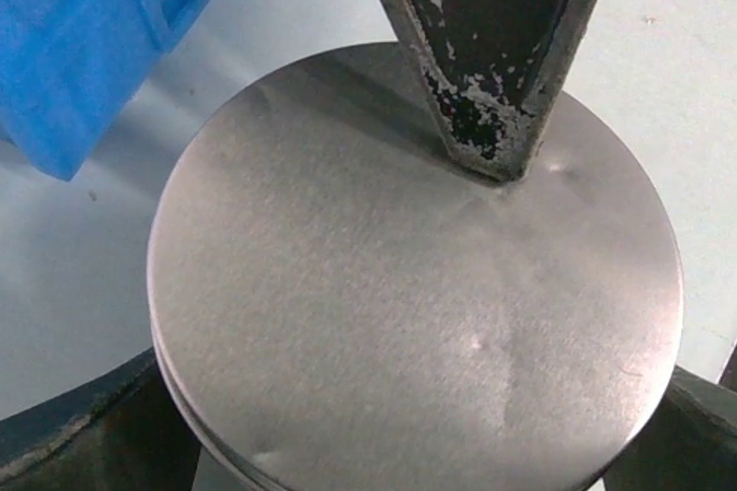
With the gripper as reference, the blue bin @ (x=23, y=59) sits to the left.
The distance separating the round metal lid from the fingertips is 0.058 m.
